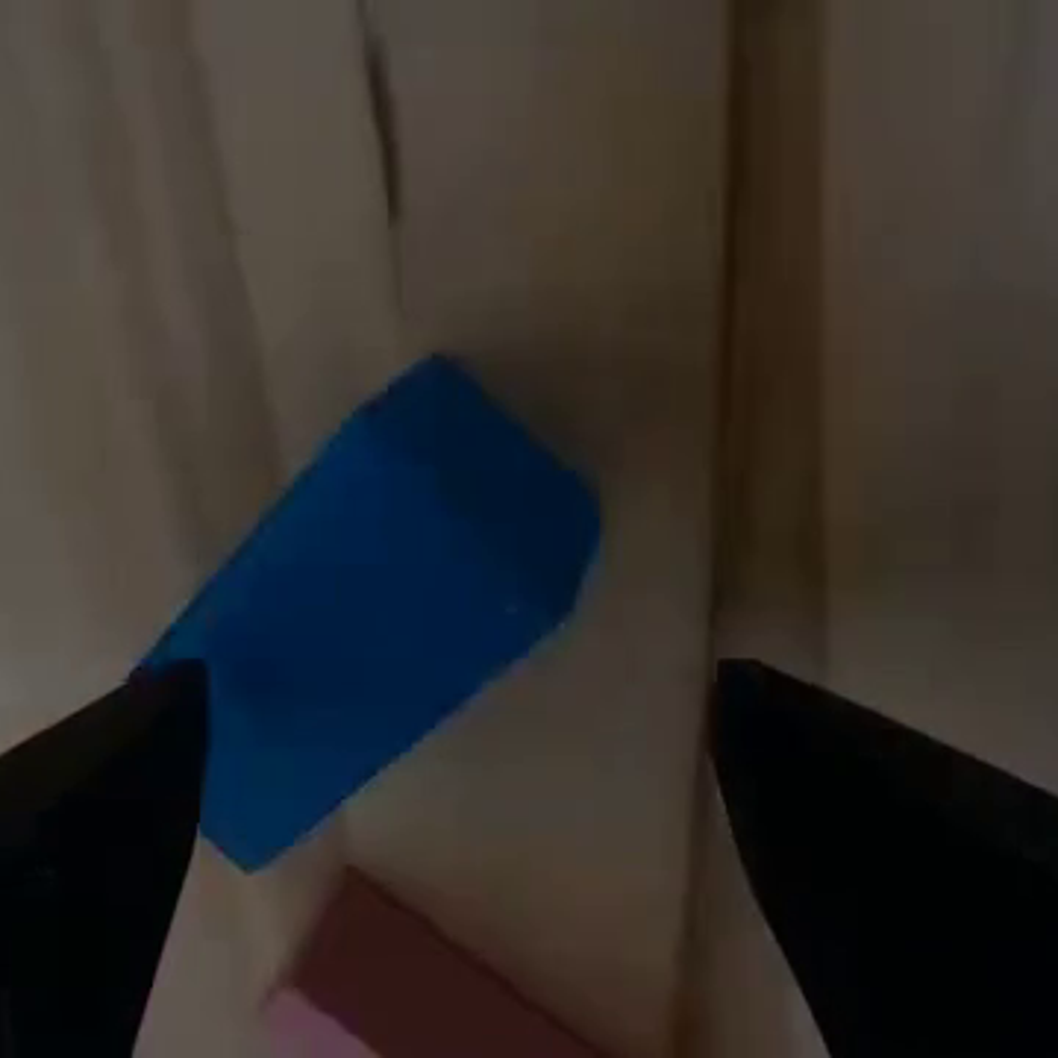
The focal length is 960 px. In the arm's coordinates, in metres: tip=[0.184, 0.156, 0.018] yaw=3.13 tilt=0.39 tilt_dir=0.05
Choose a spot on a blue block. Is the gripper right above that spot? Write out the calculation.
Blue block: at (374, 601)
Going straight down, the gripper lands at: (483, 703)
Error right in the image ≈ -0.008 m
Error up in the image ≈ 0.017 m
Image right, in the arm's axes = (cos(yaw), sin(yaw)) = (cos(3.13), sin(3.13)) = (-1.000, 0.012)
Image up, in the arm's axes = (-sin(yaw), cos(yaw)) = (-0.012, -1.000)
Move = error right * image right + error up * image up = -0.008 * (-1.000, 0.012) + 0.017 * (-0.012, -1.000) = (0.008, -0.017) m
New position = tip + move = (0.184, 0.156) + (0.008, -0.017) = (0.192, 0.139) m
Distance to move = sqrt(0.008^2 + (-0.017)^2) = 0.019 m
Lined up (within 0.02 m)? 0.019 < 0.02, so yes
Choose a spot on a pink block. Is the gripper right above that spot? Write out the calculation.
Pink block: at (389, 985)
Going straight down, the gripper lands at: (483, 703)
Error right in the image ≈ -0.016 m
Error up in the image ≈ -0.058 m
Image right, in the arm's axes = (cos(yaw), sin(yaw)) = (cos(3.13), sin(3.13)) = (-1.000, 0.012)
Image up, in the arm's axes = (-sin(yaw), cos(yaw)) = (-0.012, -1.000)
Move = error right * image right + error up * image up = -0.016 * (-1.000, 0.012) + (-0.058) * (-0.012, -1.000) = (0.017, 0.058) m
New position = tip + move = (0.184, 0.156) + (0.017, 0.058) = (0.201, 0.214) m
Distance to move = sqrt(0.017^2 + 0.058^2) = 0.060 m
Lined up (within 0.02 m)? 0.060 >= 0.02, so no
